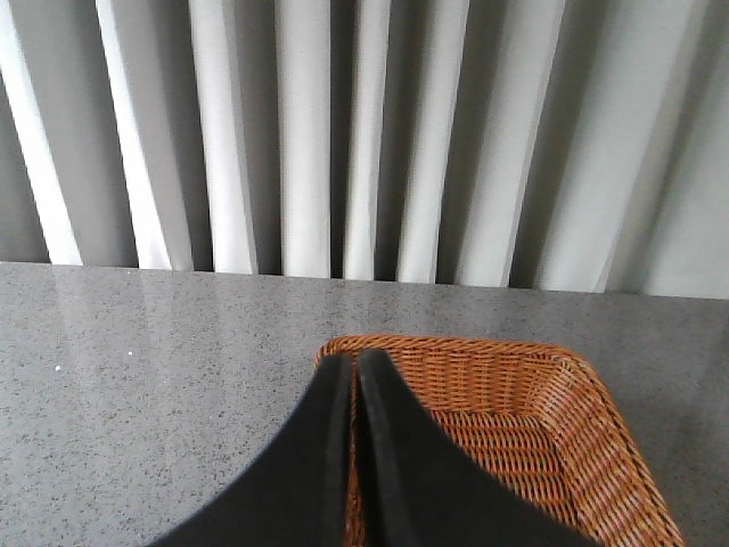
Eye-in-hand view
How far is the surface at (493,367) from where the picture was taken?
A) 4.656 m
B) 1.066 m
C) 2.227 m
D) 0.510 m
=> D
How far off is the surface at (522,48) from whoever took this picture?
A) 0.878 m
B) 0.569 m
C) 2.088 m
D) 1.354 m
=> B
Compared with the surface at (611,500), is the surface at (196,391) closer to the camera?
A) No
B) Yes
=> A
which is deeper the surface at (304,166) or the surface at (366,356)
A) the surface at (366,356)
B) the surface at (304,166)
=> B
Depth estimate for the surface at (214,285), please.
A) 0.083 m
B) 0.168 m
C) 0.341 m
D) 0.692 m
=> D
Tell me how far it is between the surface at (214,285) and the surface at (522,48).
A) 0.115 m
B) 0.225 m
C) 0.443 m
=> C
